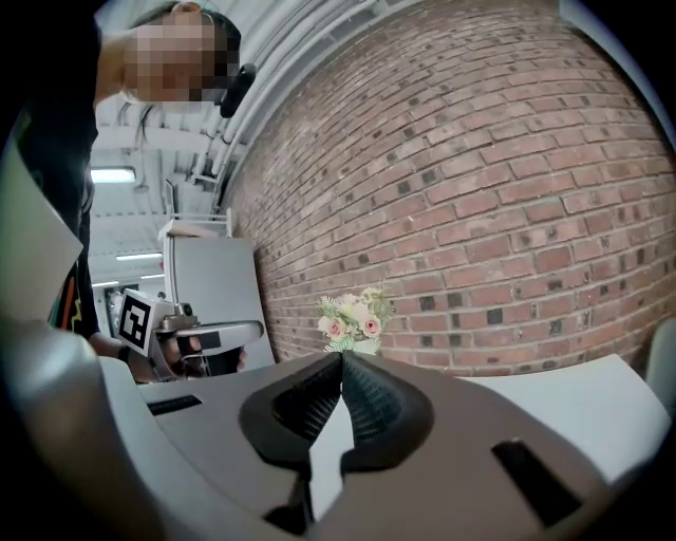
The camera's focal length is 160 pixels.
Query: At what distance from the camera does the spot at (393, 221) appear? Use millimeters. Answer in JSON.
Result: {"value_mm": 485}
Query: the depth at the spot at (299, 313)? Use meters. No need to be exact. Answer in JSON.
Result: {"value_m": 0.85}
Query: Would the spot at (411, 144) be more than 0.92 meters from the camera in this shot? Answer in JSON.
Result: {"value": false}
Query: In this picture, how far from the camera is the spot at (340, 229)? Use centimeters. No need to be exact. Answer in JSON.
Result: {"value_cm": 62}
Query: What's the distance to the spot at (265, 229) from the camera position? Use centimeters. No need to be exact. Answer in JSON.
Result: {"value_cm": 104}
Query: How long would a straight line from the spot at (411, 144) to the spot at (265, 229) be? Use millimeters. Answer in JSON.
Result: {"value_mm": 990}
